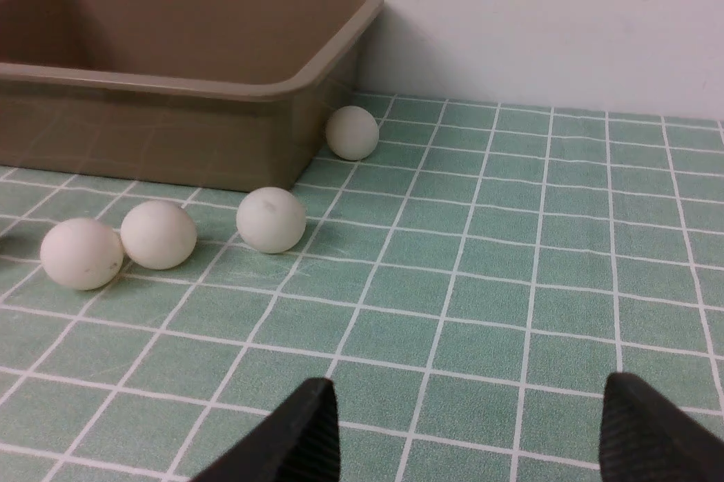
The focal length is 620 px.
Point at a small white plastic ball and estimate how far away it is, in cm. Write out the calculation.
Position in the image: (159, 235)
Endpoints: (146, 202), (172, 267)
Apparent size = sqrt((172 - 146)**2 + (267 - 202)**2) = 70 px
Real size ~ 3.8 cm
Depth = focal length * real size / apparent size = 620 * 3.8 / 70 = 33.7 cm
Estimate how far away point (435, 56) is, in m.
0.549
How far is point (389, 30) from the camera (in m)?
0.542
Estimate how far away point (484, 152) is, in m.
0.485
